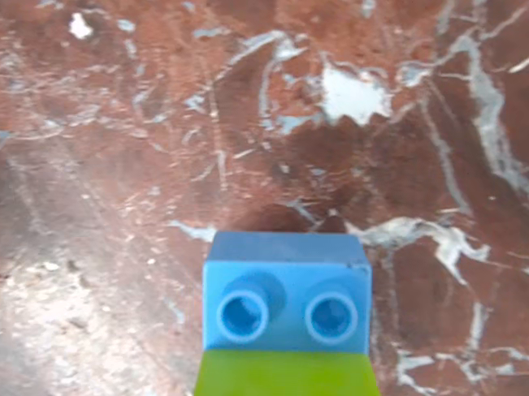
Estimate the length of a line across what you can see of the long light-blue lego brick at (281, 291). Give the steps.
True size ≈ 3.2 cm
Opposite edges: (203, 289), (371, 294)
Apparent size = √((371 − 203)² + (294 − 289)²) = 168 px
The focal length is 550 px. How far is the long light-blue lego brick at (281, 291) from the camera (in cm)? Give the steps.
Distance = focal length × true size / apparent size = 550 × 3.2 / 168 = 10.5 cm
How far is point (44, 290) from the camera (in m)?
0.163
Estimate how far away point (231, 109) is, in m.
0.156
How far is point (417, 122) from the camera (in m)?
0.158
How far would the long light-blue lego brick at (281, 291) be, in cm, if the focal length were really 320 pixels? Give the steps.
Distance = focal length × true size / apparent size = 320 × 3.2 / 168 = 6.1 cm
